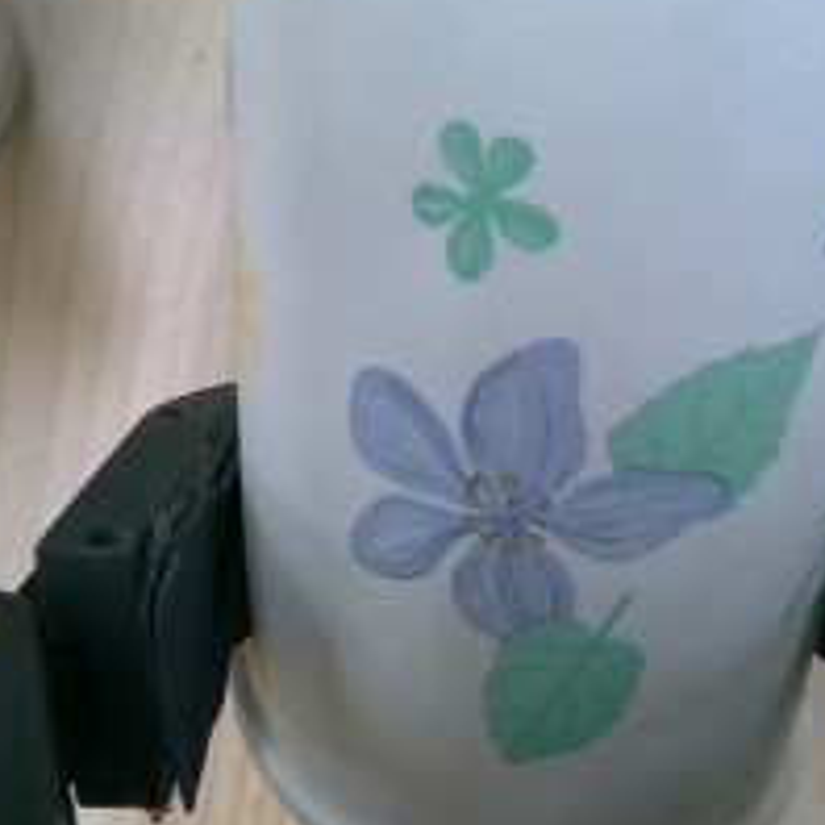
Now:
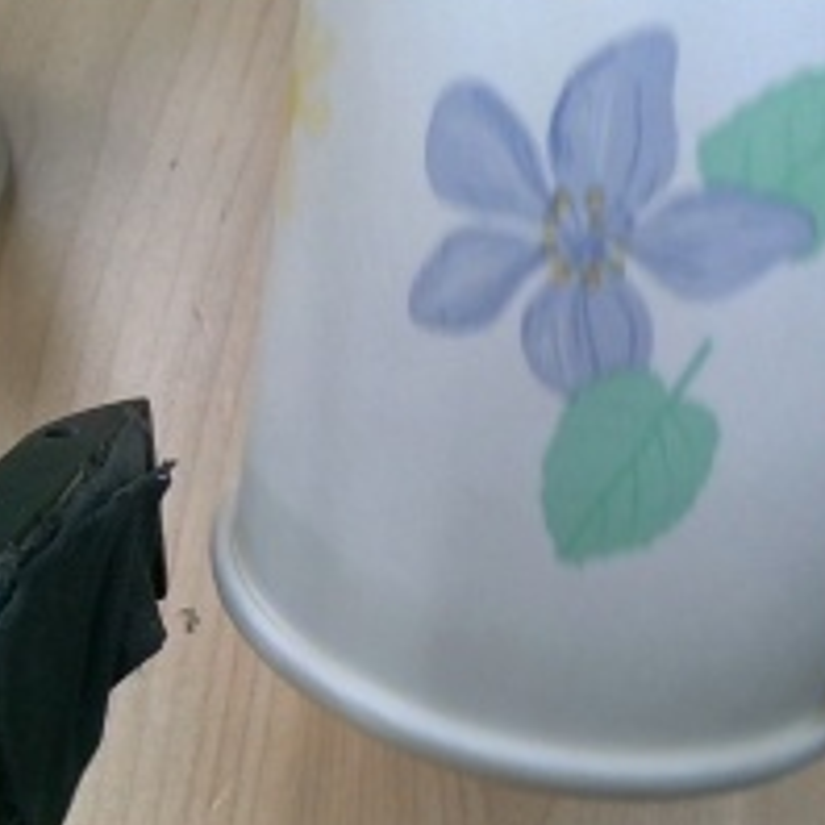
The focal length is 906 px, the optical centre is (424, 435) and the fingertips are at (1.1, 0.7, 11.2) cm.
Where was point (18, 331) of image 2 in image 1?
[45, 248]
